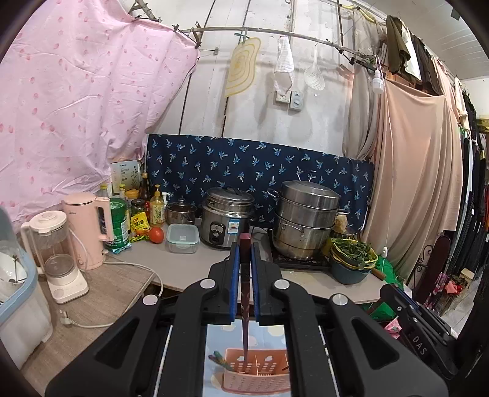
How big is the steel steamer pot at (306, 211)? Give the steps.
Actual size ≈ 34.2 cm
Edge pixels: (290, 257), (313, 182)
Apparent size = sqrt((313 - 290)^2 + (257 - 182)^2) = 78 px
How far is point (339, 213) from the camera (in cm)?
90.1
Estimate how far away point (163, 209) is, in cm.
95.3
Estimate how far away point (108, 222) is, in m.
0.503
